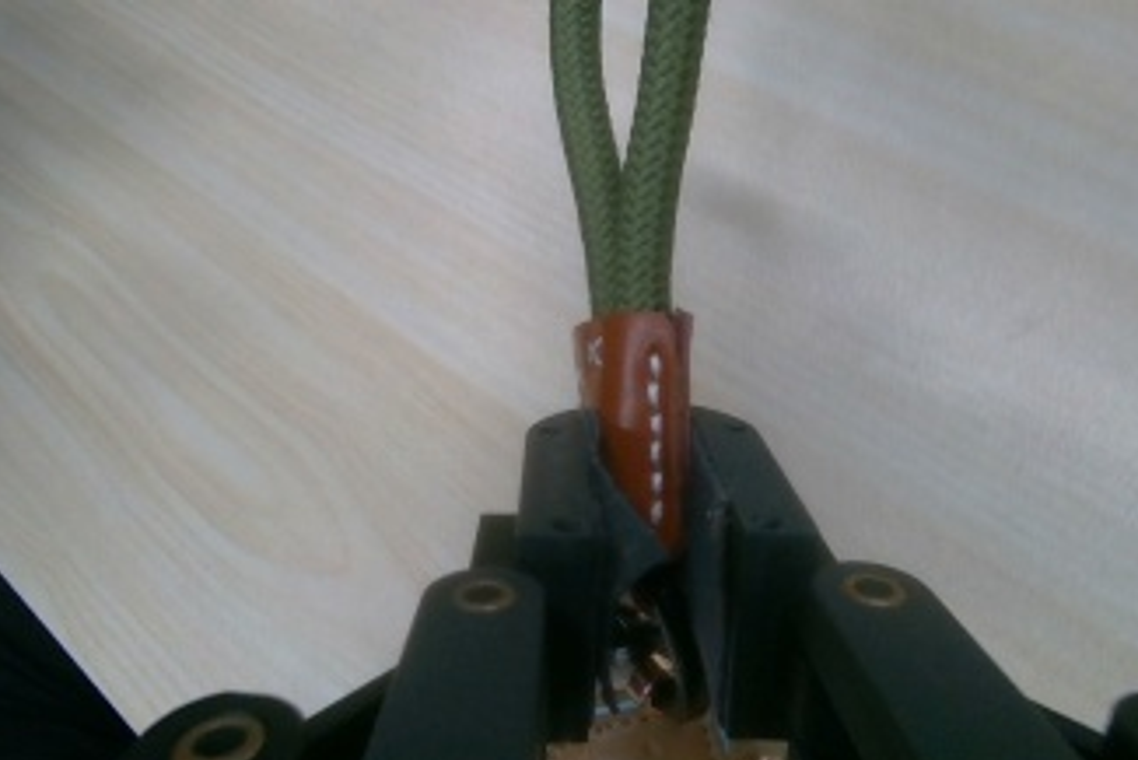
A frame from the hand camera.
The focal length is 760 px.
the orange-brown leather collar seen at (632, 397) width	1 cm.
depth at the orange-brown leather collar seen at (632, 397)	9 cm.
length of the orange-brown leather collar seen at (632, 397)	2 cm.
